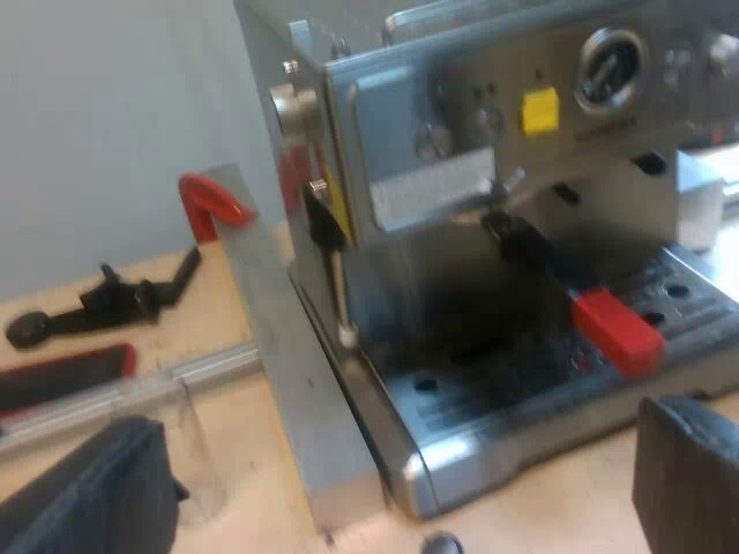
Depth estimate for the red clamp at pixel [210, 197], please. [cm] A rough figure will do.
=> 79 cm
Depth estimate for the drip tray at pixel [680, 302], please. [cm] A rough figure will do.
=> 55 cm
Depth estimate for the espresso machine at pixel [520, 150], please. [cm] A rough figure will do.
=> 37 cm
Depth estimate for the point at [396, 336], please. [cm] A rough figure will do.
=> 57 cm
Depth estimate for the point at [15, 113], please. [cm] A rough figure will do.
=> 85 cm
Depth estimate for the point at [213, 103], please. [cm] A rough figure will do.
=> 95 cm
